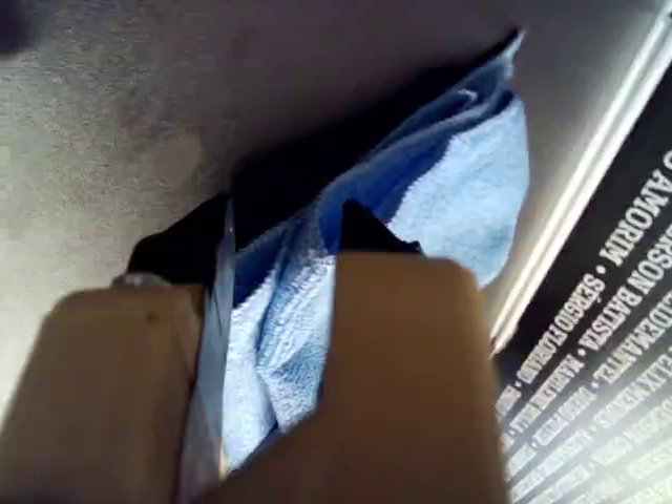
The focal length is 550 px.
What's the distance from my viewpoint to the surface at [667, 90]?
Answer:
0.51 meters
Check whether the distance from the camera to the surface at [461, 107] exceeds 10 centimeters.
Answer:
yes
